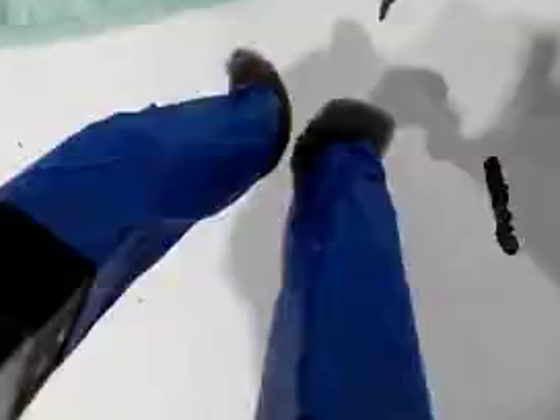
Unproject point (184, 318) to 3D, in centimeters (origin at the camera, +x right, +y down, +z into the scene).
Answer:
(-2.1, 2.4, 22.4)

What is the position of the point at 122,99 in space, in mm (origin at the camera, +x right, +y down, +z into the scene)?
(-34, -24, 220)

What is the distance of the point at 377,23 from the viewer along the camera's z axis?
0.188 meters

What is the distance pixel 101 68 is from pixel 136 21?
0.049ft

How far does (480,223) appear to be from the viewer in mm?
185

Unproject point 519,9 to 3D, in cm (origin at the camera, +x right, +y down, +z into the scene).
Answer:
(4.2, -3.5, 17.5)

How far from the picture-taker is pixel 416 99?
187 millimetres

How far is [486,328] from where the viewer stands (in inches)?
7.42

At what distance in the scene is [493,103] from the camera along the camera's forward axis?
180mm

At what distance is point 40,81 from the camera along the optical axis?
0.231m

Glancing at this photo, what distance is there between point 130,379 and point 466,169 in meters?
0.097

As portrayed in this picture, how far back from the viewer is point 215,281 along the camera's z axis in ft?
0.714

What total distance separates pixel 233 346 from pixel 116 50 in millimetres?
69

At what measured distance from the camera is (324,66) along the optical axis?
196 mm

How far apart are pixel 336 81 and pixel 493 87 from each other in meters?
0.031

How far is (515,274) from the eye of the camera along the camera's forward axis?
7.24 inches

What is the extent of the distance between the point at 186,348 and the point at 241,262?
0.026 m
